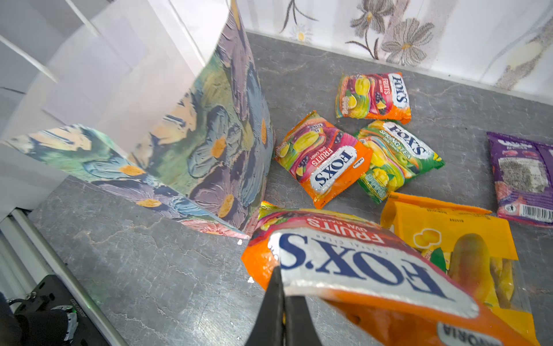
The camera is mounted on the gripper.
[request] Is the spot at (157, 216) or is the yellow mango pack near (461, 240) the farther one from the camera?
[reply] The spot at (157, 216)
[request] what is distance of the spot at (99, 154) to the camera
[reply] 14.9 cm
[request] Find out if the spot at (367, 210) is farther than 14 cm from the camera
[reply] Yes
